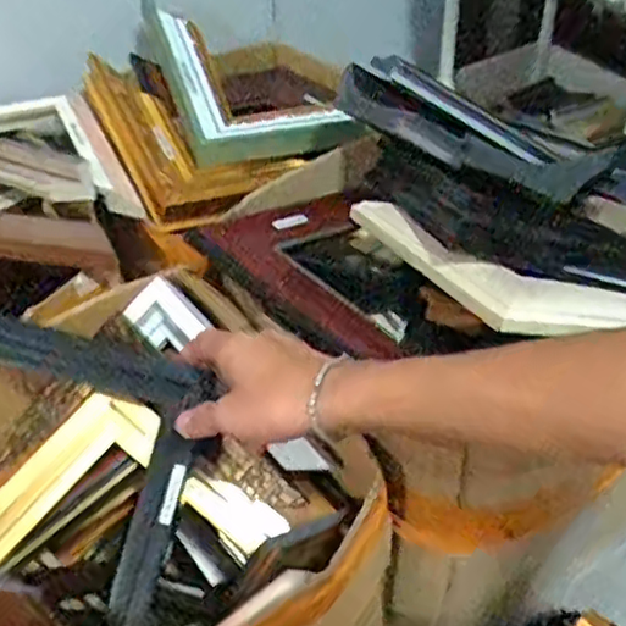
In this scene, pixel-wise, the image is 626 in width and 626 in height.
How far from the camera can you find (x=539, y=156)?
60.7cm

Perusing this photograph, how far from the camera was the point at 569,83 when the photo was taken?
1.085 m

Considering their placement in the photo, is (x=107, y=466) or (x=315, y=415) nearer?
(x=315, y=415)

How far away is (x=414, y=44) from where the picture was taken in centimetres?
112.7

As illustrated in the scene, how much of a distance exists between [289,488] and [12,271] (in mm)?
280

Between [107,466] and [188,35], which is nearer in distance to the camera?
[107,466]

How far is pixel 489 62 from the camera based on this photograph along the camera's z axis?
1.157 meters

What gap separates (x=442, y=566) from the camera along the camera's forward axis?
1.971 ft

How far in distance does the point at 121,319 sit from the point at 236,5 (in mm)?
494

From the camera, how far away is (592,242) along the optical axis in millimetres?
593

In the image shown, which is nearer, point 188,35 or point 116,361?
point 116,361

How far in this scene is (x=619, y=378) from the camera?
1.160ft

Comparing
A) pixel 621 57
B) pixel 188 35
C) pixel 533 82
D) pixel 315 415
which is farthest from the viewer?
pixel 533 82

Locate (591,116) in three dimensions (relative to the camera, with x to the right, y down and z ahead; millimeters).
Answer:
(359, -254, 1027)

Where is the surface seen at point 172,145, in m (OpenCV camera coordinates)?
(-0.127, -0.151, 0.725)

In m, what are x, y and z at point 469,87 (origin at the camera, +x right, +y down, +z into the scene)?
(0.236, -0.340, 1.203)

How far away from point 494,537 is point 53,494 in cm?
31.1

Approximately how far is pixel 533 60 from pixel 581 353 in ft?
2.745

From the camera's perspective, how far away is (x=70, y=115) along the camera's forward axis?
74.0cm

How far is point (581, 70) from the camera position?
41.91 inches

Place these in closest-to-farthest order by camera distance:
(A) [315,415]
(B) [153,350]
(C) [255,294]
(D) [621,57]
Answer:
(A) [315,415], (C) [255,294], (B) [153,350], (D) [621,57]

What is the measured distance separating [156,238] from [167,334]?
0.298ft

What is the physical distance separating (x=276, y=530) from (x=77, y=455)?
0.152m
